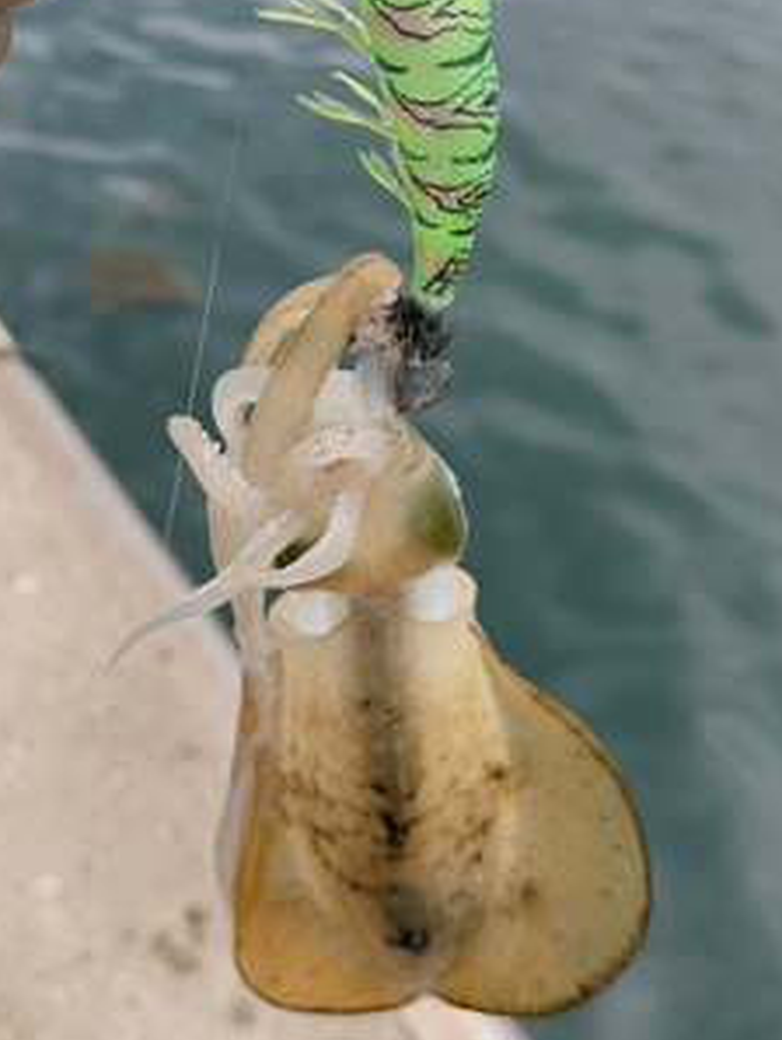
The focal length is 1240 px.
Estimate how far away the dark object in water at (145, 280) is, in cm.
92.5
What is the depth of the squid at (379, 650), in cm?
25.3
